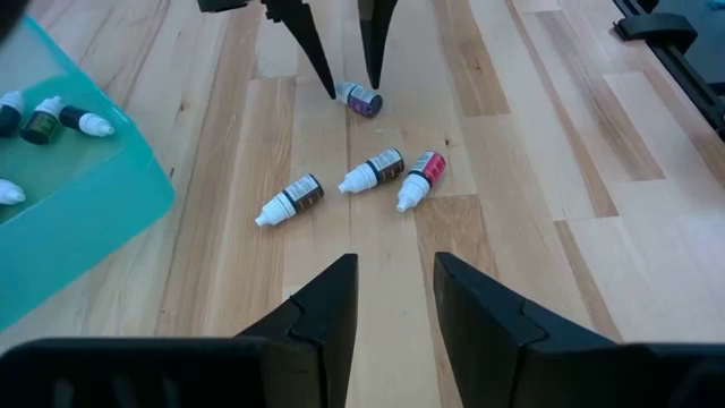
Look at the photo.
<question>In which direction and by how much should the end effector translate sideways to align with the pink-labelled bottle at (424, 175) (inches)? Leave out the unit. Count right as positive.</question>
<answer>1.1</answer>
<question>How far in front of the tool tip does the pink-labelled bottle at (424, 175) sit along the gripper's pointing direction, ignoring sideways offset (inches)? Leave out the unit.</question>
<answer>5.6</answer>
